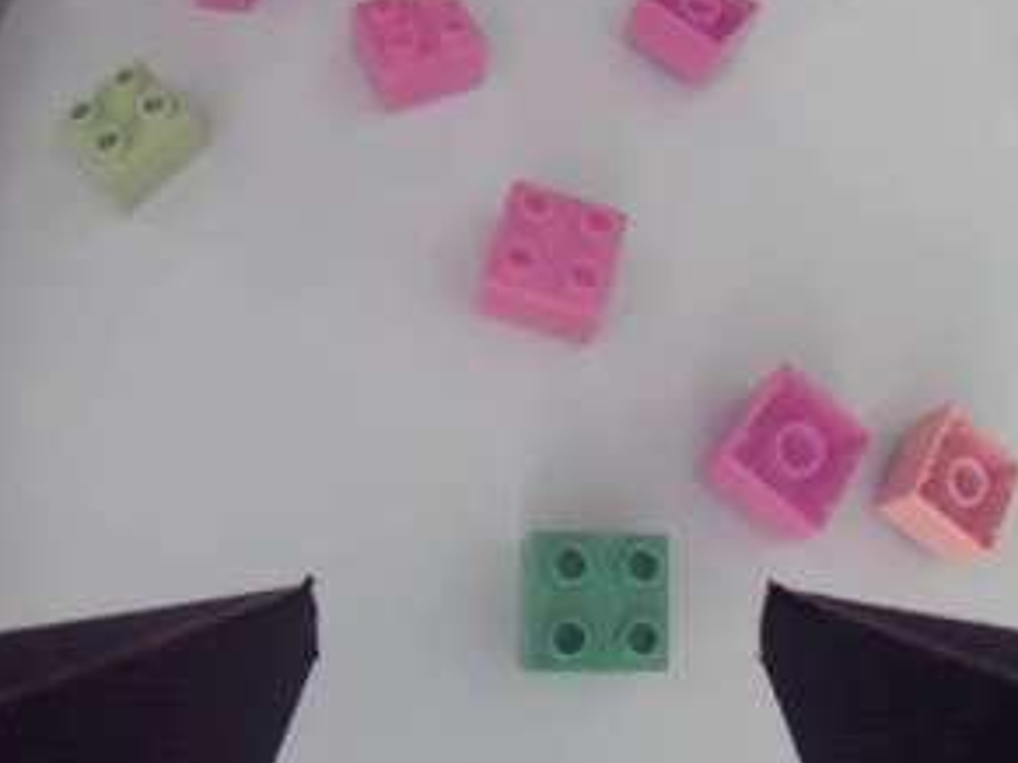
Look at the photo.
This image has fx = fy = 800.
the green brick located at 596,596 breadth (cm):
3.2
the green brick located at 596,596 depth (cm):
17.2
